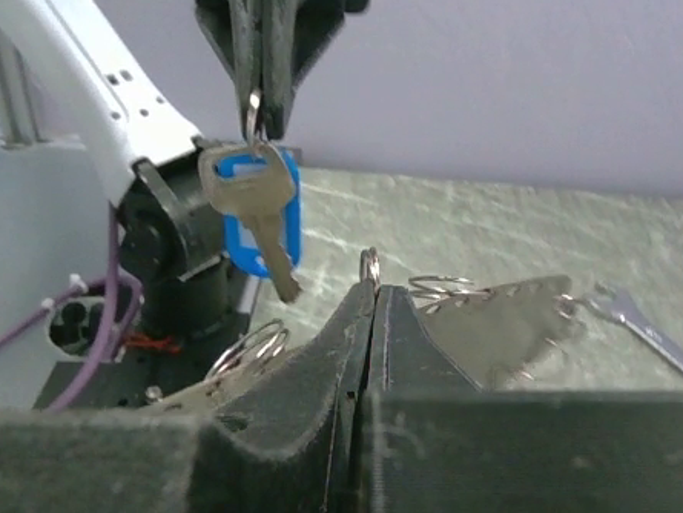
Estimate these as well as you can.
**Question:** How far off is the spot at pixel <597, 129> from whoever took this picture?
A. 1.490 metres
B. 0.733 metres
**Answer:** B

**Question:** What's the camera depth reading for the spot at pixel <221, 292>?
A. 0.518 metres
B. 0.290 metres
**Answer:** A

**Question:** Based on this photo, what's the distance between the spot at pixel <597, 129> and the spot at pixel <384, 343>?
A. 0.483 metres
B. 0.329 metres
C. 1.040 metres
D. 0.709 metres
**Answer:** D

**Question:** I want to know how far the spot at pixel <327, 79> is from the camera.
A. 0.344 metres
B. 0.165 metres
C. 1.504 metres
D. 0.720 metres
**Answer:** D

